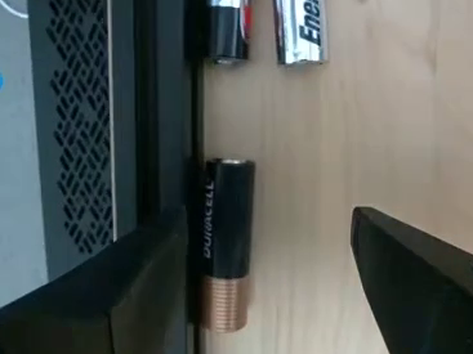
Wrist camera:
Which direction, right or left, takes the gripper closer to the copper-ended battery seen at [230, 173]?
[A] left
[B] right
A
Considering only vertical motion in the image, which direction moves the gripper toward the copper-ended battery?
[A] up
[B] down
A
